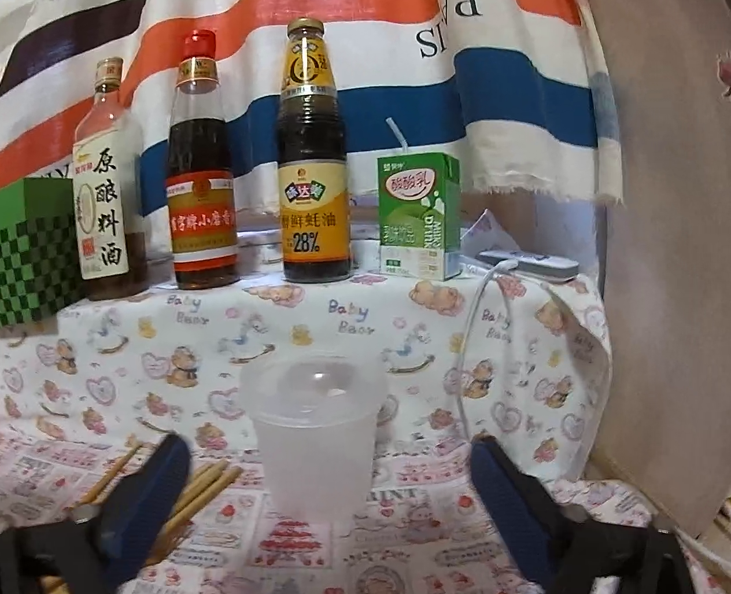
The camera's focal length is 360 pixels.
Less than 200 millimeters between the lens and the milk carton located at (420,217)?
No
Which of pixel (554,435) or the cup located at (314,434) is the shorter distance from the camera?
The cup located at (314,434)
Please tell me the depth of pixel (106,79) as seen from the camera. Answer in millimetres.
228 millimeters
Pixel (306,549) or pixel (442,444), farther from camera?
Pixel (442,444)
Looking at this photo, what's the depth of pixel (569,305) in millimetres?
278 millimeters
